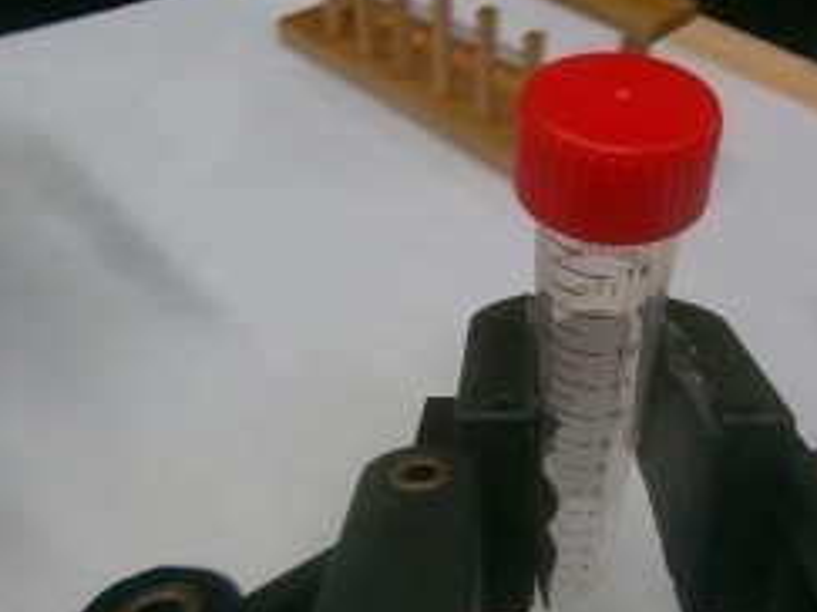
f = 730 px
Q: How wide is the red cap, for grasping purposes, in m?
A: 0.017 meters
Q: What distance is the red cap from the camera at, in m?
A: 0.057 meters
